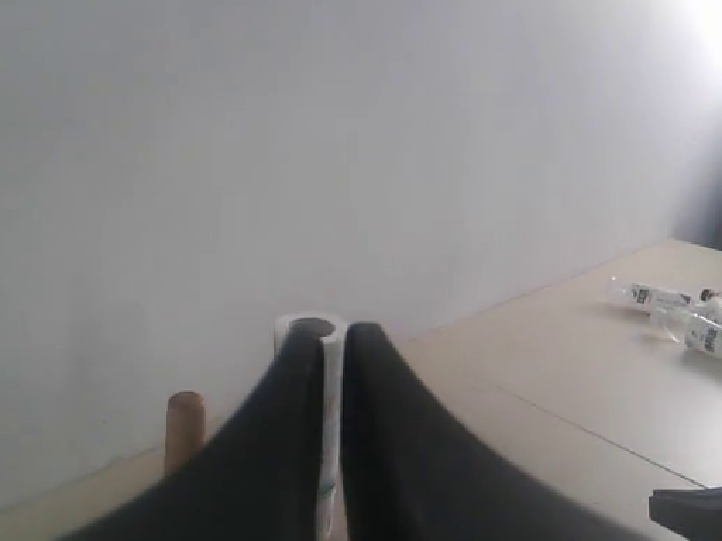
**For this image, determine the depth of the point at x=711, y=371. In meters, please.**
1.273

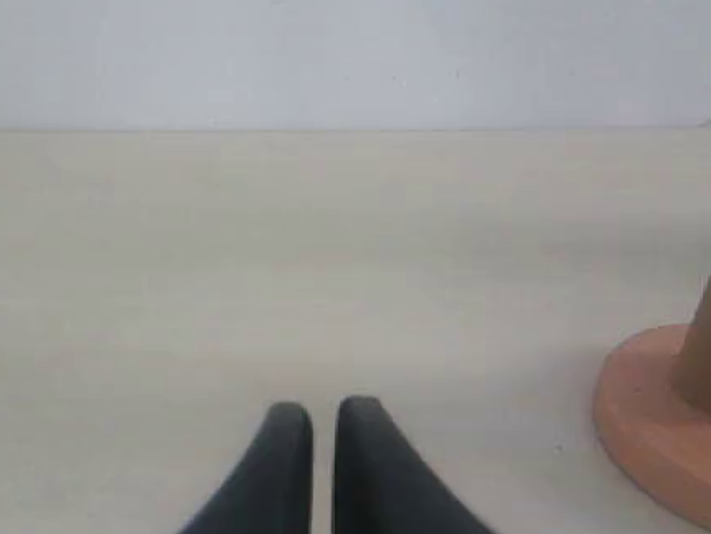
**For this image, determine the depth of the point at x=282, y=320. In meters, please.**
0.438

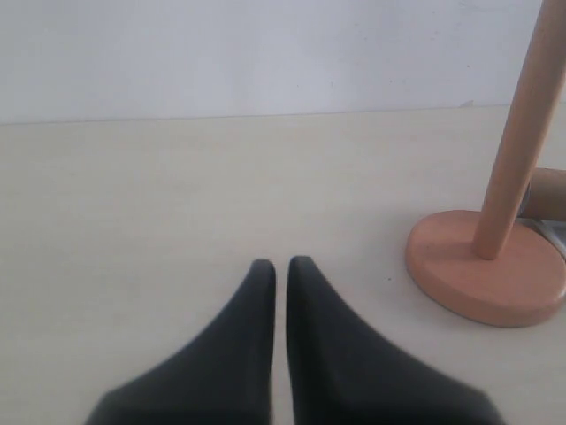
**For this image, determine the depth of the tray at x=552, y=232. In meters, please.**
0.406

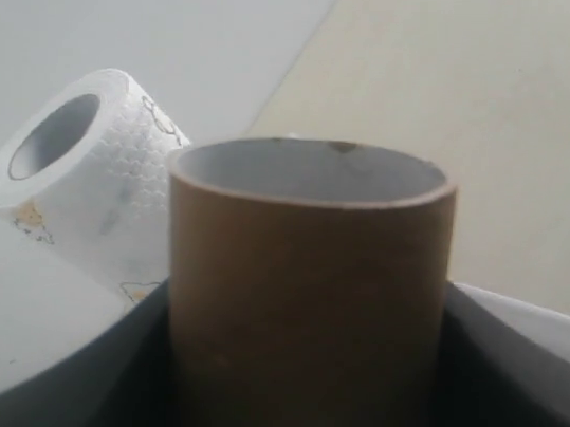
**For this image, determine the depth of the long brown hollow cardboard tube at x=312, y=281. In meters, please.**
0.083

